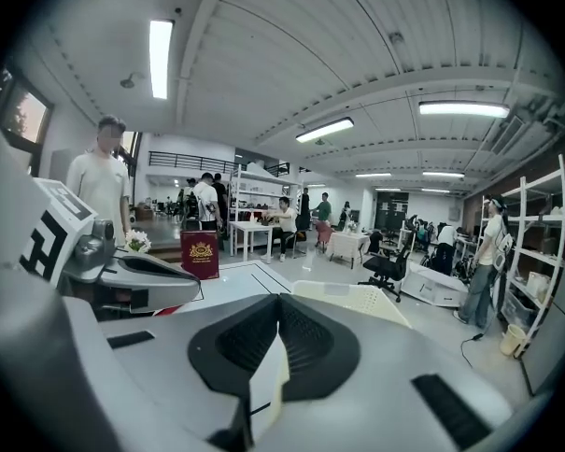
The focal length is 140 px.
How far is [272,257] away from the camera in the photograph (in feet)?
10.204

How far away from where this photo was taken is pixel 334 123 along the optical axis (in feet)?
6.136

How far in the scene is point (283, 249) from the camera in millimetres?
2930

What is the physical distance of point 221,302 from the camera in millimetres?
454

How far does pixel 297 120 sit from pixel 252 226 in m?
2.147

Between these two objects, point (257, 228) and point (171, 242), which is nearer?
point (257, 228)

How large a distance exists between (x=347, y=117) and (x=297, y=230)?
2.320 m

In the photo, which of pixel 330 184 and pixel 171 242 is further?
pixel 330 184

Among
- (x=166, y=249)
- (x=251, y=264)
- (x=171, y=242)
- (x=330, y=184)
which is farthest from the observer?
(x=330, y=184)

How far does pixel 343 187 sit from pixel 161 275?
19.617ft

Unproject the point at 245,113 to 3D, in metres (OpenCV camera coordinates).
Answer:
(-0.731, -2.211, 2.287)

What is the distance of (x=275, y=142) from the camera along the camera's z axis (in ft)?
11.689

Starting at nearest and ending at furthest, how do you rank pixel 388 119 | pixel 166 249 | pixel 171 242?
1. pixel 388 119
2. pixel 166 249
3. pixel 171 242

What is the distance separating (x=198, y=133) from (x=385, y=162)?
5330mm

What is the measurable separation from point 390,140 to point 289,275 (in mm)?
3634

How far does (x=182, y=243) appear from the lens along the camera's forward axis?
1.688 ft

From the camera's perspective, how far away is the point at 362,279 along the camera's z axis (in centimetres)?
223.2

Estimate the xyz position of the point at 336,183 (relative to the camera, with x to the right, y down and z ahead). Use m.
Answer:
(2.208, -1.735, 5.414)

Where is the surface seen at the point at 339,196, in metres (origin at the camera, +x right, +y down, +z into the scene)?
(2.292, -1.186, 5.385)

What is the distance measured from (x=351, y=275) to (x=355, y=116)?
2.921 meters

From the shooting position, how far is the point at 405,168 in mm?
3571

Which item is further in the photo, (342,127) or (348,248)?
(348,248)

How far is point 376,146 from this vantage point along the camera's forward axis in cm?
283.5
